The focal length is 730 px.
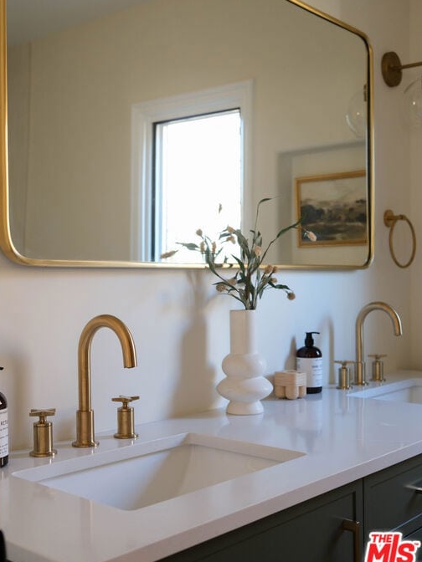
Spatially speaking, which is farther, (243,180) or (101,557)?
(243,180)

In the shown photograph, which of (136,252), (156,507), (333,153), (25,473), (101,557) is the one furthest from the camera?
(333,153)

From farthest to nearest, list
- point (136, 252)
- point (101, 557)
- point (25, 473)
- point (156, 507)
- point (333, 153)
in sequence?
1. point (333, 153)
2. point (136, 252)
3. point (25, 473)
4. point (156, 507)
5. point (101, 557)

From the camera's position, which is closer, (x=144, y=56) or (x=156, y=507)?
(x=156, y=507)

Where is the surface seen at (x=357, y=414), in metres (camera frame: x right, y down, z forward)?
(0.36, 0.33, 1.82)

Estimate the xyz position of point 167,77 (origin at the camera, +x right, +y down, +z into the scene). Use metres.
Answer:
(-0.11, -0.49, 1.76)

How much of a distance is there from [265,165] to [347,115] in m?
0.51

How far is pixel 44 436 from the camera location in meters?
1.40

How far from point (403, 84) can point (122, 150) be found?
59.8 inches

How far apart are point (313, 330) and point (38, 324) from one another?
107 cm

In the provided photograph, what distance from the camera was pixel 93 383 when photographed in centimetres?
160

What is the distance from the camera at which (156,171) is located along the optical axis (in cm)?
173

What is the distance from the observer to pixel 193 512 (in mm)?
1071

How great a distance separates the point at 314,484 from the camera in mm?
1235

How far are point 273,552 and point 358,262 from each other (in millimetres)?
1447

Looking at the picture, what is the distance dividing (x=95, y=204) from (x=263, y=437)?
2.01ft

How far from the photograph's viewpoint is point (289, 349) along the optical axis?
7.20 feet

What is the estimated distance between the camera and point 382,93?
2649 mm

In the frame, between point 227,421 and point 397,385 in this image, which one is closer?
point 227,421

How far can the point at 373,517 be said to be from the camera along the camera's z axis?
1.43 metres

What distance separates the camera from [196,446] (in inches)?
63.0

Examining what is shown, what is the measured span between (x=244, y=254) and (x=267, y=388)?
1.18 feet

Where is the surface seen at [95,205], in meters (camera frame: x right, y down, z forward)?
(-0.25, -0.16, 1.58)
